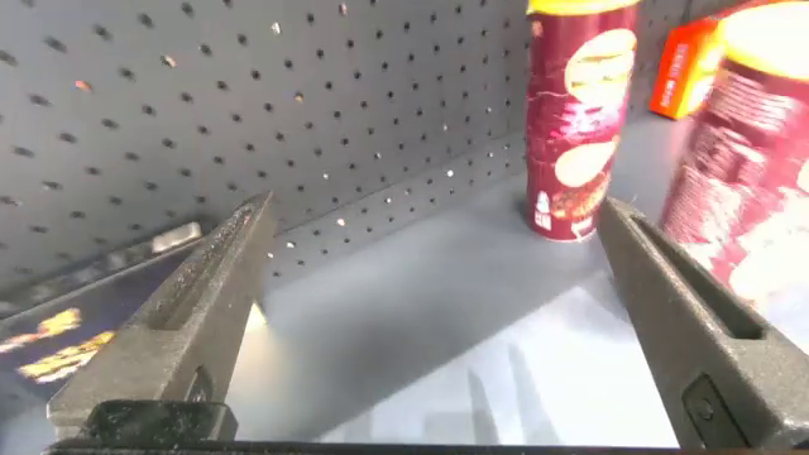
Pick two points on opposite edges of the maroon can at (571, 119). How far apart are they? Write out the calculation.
Real size ≈ 7.1 cm
Opposite edges: (526, 118), (623, 121)
Size in pixels = sqrt((623 - 526)^2 + (121 - 118)^2) = 97 px
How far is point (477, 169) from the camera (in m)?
0.443
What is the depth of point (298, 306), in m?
0.374
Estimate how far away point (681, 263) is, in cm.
8.9
